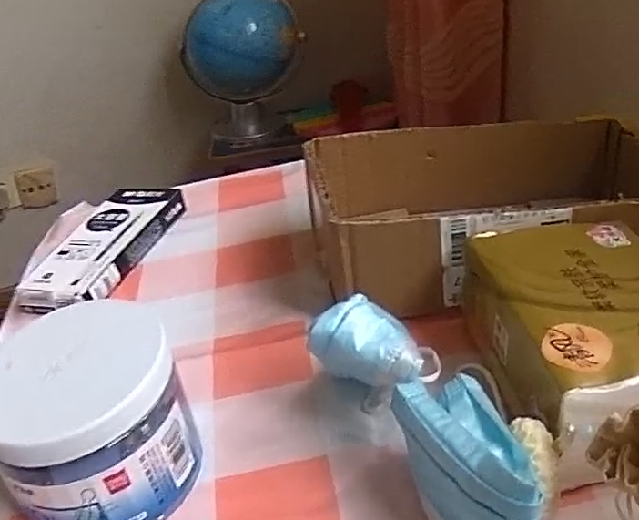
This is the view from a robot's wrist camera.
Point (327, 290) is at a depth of 42.8 cm.
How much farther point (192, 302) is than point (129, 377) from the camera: 17.2 cm.
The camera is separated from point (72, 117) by 132.9 cm.
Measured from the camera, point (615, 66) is 67.0 cm away.
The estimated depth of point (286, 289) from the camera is 43.8 cm.
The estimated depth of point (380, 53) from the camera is 135.3 cm.
